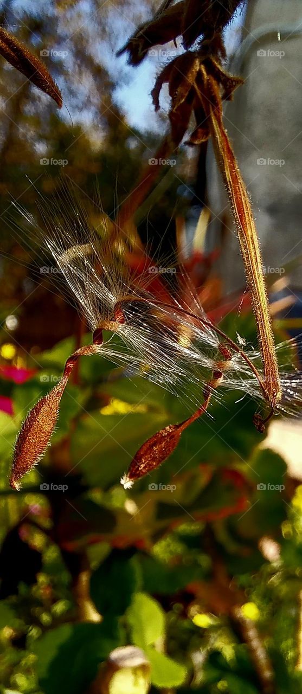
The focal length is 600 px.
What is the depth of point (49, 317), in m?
0.06
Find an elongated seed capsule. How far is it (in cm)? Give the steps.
Position in the image: (43, 421)
Opposite edges: (10, 483), (98, 331)
Size in the image = sqrt((98 - 10)^2 + (483 - 331)^2) = 176 px
Real size ≈ 1.3 cm
Distance from the camera = focal length * real size / size in the image = 600 * 1.3 / 176 = 4.4 cm
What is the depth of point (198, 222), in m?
0.05
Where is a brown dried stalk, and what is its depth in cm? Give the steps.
Position in the image: (207, 107)
Opposite edges: (188, 51), (277, 404)
Size in the image = sqrt((277 - 188)^2 + (404 - 51)^2) = 364 px
Real size ≈ 2.6 cm
Distance from the camera = focal length * real size / size in the image = 600 * 2.6 / 364 = 4.3 cm
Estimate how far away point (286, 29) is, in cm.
5.3
